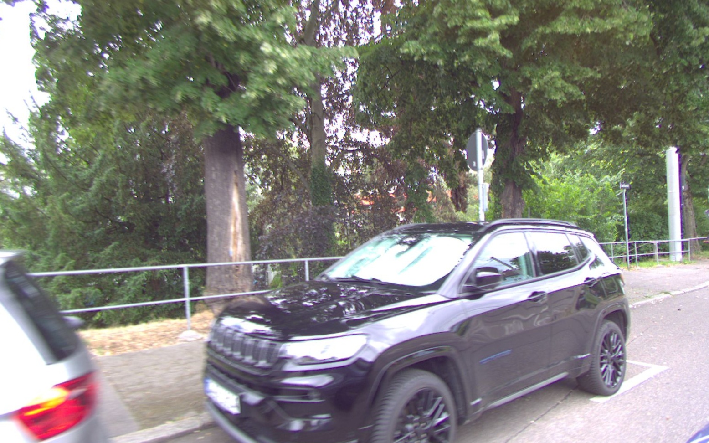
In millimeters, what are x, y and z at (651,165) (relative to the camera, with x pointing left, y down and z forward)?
(-14144, -2582, 22402)

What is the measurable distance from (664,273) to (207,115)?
14334 millimetres

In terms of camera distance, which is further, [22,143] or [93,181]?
[22,143]

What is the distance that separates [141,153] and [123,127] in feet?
5.76

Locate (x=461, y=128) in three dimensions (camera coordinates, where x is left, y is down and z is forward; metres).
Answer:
(-3.06, -2.56, 13.24)

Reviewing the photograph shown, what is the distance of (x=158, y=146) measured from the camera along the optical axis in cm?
1570

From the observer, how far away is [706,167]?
72.8 ft

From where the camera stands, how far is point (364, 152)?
15199 mm

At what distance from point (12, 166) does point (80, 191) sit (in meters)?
2.73

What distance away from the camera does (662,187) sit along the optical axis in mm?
23262

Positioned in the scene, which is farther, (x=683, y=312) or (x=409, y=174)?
(x=409, y=174)

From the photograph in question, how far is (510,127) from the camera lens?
11701 mm

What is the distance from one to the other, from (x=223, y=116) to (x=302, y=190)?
35.1 ft

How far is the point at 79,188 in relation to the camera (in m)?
15.3

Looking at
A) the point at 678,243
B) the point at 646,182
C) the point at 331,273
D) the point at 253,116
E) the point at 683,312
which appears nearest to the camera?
the point at 331,273

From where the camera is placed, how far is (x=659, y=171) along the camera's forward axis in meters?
23.0

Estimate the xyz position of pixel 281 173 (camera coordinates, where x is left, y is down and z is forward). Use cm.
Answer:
(265, -164, 1621)

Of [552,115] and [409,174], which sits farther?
[409,174]

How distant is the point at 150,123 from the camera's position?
15.2 m

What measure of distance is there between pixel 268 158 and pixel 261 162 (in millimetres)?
1188

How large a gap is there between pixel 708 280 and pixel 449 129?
8.27 m

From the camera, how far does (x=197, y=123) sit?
6.34 m

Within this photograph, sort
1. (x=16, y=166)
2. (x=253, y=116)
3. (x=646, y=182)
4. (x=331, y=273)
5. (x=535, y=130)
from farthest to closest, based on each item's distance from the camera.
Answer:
(x=646, y=182) → (x=16, y=166) → (x=535, y=130) → (x=253, y=116) → (x=331, y=273)
